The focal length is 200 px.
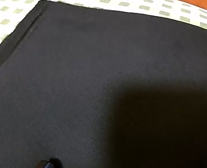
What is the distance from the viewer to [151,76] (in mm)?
163

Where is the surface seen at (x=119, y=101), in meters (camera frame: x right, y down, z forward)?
(0.012, 0.013, 0.147)

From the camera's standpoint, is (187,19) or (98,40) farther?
(187,19)

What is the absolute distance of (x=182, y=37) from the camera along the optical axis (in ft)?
0.63

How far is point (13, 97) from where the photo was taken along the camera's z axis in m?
0.15

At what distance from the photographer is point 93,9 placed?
0.23 m

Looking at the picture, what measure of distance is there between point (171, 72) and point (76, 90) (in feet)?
0.27

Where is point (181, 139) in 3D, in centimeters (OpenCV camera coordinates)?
(5.3, 3.8, 12.4)

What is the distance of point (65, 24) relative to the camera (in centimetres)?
21.4

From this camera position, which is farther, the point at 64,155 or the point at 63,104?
the point at 63,104

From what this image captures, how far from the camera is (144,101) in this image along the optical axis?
0.479 ft

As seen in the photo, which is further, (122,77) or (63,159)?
(122,77)

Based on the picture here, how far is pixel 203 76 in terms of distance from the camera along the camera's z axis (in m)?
0.16

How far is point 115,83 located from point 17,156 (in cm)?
9.3

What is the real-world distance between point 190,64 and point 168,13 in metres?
0.11

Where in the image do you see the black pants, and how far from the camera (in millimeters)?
(126,72), 167 millimeters

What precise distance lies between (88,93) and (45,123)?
0.133 ft

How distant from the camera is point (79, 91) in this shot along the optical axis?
0.506ft
